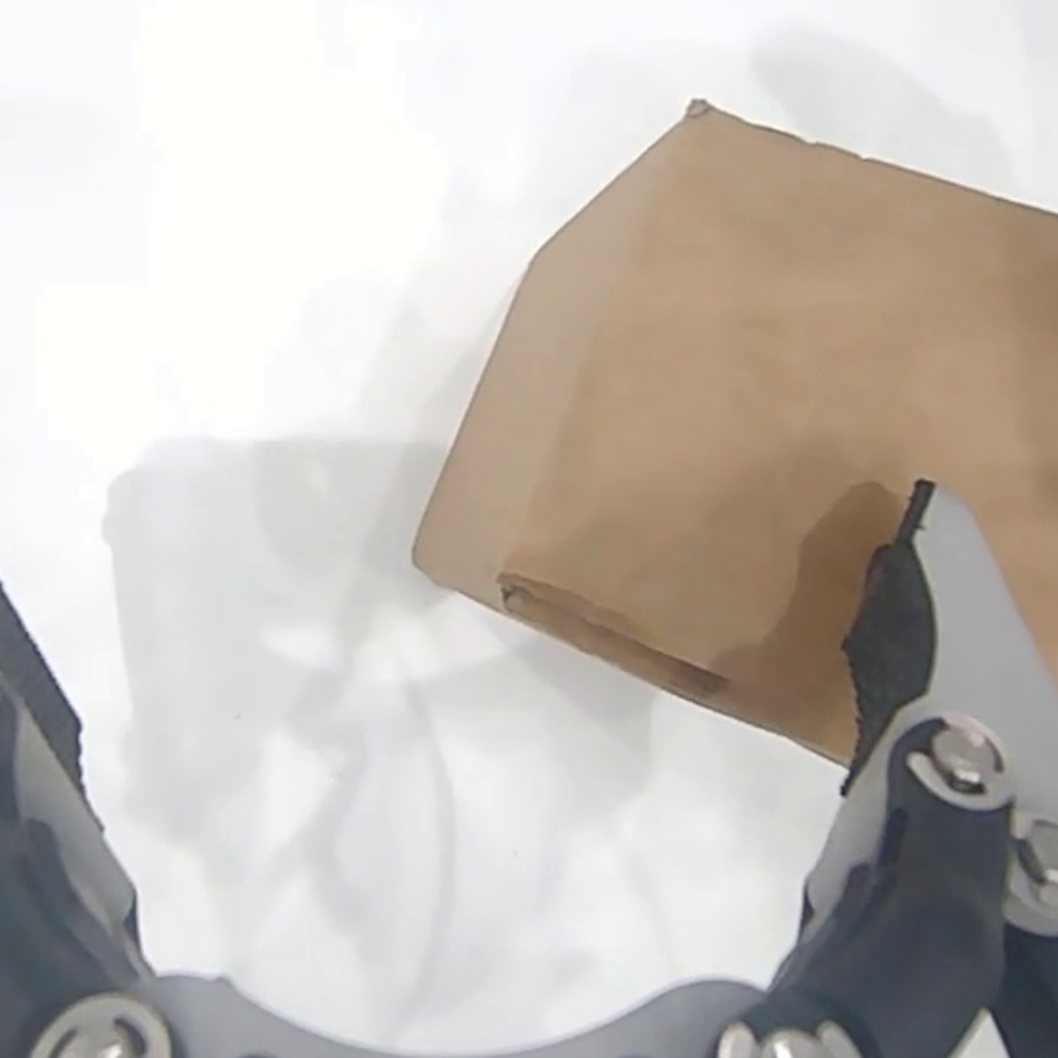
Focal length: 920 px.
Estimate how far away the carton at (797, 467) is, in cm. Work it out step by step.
Actual span ≈ 8.2 cm
Opposite edges: (718, 711), (897, 167)
Apparent span = sqrt((897 - 718)^2 + (711 - 167)^2) = 573 px
Depth = focal length * actual span / apparent span = 920 * 8.2 / 573 = 13.2 cm
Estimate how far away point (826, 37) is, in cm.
23.7
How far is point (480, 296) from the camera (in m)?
0.21
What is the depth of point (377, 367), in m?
0.21
